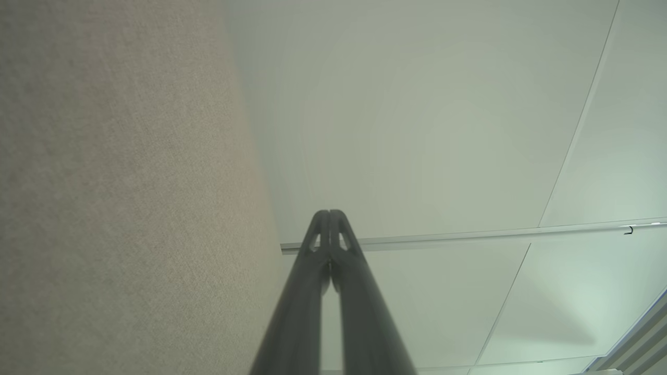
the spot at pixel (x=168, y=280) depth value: 188 millimetres.
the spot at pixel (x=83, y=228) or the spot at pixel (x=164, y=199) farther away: The spot at pixel (x=164, y=199).
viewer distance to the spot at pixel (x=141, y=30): 169 millimetres.
